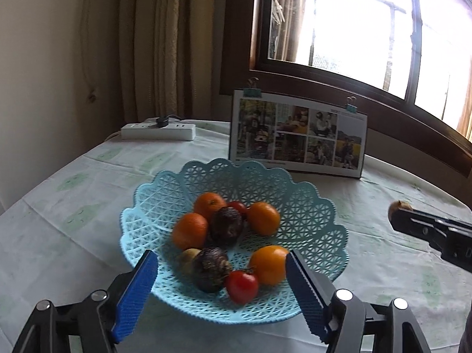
Input: Rebuilding this photo as paper cutout layers, should the white power strip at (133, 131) be placed in front of the small dark purple fruit at (211, 264)?
A. yes
B. no
Output: B
Input: Suppose a fan blew on the white power strip from the side that faces away from the centre of the picture. Which way would it get pushed, right or left?
A. left
B. right
Output: B
Input: If the picture were rotated 90 degrees to the left, would the red tomato at (242, 285) sit above or below the white power strip?
A. above
B. below
Output: A
Input: Cutting away the image from the bottom up, is the red tomato at (242, 285) gone before the white power strip?
A. yes
B. no
Output: A
Input: If the camera's view of one object were obstructed by the other after lining them up, which would be doing the obstructing, the red tomato at (242, 285) or the white power strip?
A. the red tomato
B. the white power strip
Output: A
